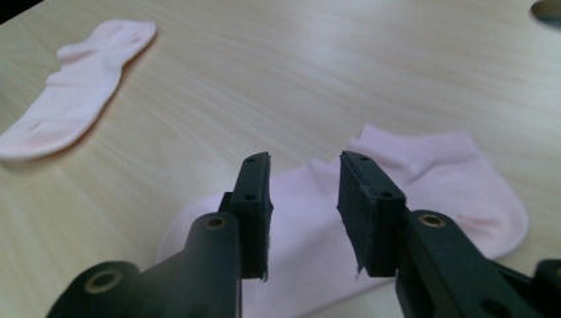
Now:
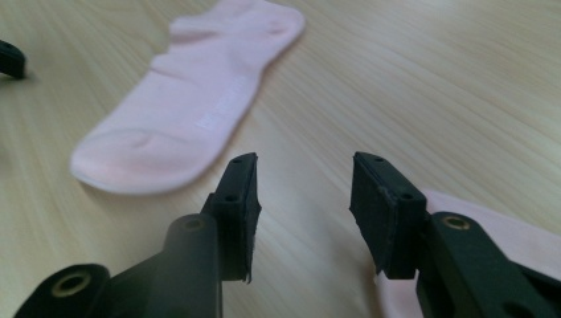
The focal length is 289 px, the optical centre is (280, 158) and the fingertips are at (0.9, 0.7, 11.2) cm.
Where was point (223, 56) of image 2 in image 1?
[98, 64]
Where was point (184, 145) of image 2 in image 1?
[68, 124]
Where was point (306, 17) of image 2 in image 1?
[157, 25]
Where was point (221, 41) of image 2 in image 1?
[98, 55]
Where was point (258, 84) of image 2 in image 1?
[120, 76]
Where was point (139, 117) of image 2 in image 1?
[38, 115]
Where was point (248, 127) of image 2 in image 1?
[114, 105]
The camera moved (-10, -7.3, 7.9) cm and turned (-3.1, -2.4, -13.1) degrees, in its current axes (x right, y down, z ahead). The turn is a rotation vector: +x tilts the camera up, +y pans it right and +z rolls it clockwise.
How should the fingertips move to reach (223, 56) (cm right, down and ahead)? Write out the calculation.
In image 1: (98, 64)
Lens distortion: small
Corrected for the turn = (98, 64) rotated by (3.1, 2.4, 13.1) degrees = (138, 11)
Parallax in x = 138 - 223 = -85 px
Pixels from centre = 138 - 280 = -142 px
Depth = (focal length * move right - pixels from centre * move ahead) / parallax = (289 * (-10) - (-142) * 7.9) / (-85) = (-2890 - (-1121.8)) / (-85) = -1768.2 / (-85) = 20.8 cm
Right of the camera = (x - centre x) * depth / focal length = (223 - 280) * 20.8 / 289 = -4.1 cm
Down from the camera = (y - centre y) * depth / focal length = (56 - 158) * 20.8 / 289 = -7.3 cm
Offset = (right, down, depth) - fingertips = (-4.1, -7.3, 20.8) - (0.9, 0.7, 11.2) = (-5.0, -8.0, 9.6) cm
Between the fingers? no
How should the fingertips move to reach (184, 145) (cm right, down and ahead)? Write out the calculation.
In image 1: (68, 124)
Lens distortion: small
Corrected for the turn = (68, 124) rotated by (3.1, 2.4, 13.1) degrees = (98, 64)
Parallax in x = 98 - 184 = -86 px
Pixels from centre = 98 - 280 = -182 px
Depth = (focal length * move right - pixels from centre * move ahead) / parallax = (289 * (-10) - (-182) * 7.9) / (-86) = (-2890 - (-1437.8)) / (-86) = -1452.2 / (-86) = 16.9 cm
Right of the camera = (x - centre x) * depth / focal length = (184 - 280) * 16.9 / 289 = -5.6 cm
Down from the camera = (y - centre y) * depth / focal length = (145 - 158) * 16.9 / 289 = -0.8 cm
Offset = (right, down, depth) - fingertips = (-5.6, -0.8, 16.9) - (0.9, 0.7, 11.2) = (-6.5, -1.5, 5.7) cm
Between the fingers? no
